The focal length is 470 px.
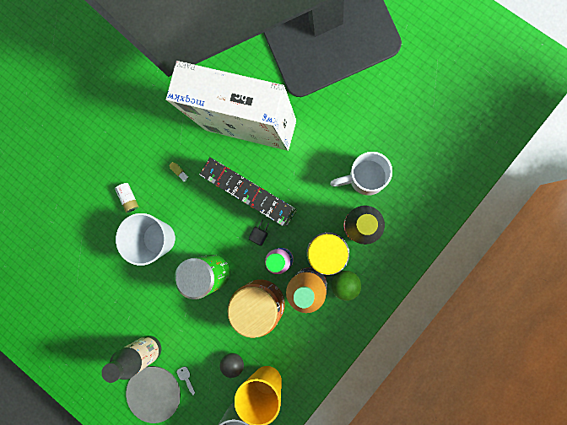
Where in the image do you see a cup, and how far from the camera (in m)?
(143, 239), 0.892 m

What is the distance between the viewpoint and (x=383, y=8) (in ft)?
2.80

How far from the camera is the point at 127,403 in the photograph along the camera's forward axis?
2.900ft

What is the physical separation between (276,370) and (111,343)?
0.32m

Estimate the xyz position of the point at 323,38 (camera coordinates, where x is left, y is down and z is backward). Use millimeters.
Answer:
(-72, -316, -864)

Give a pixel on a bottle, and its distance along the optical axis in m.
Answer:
(132,359), 0.771 m

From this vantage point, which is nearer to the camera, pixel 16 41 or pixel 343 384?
pixel 16 41

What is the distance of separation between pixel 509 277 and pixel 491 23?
65.0 centimetres

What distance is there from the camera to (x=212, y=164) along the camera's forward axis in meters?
0.80

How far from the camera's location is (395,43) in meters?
0.85

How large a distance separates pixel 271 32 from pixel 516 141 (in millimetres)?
477

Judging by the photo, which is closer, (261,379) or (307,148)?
(261,379)

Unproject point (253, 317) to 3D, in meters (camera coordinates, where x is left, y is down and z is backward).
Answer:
(0.049, 0.170, -0.769)

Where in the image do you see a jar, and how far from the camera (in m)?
(327, 253), 0.746 m

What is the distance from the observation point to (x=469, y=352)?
1.11m

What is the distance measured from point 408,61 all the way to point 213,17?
1.267 ft

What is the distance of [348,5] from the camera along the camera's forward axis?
86.1cm

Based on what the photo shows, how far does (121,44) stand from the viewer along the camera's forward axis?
91.6 centimetres

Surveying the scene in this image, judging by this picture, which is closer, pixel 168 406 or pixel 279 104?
pixel 279 104

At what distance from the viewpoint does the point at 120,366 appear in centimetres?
74.2
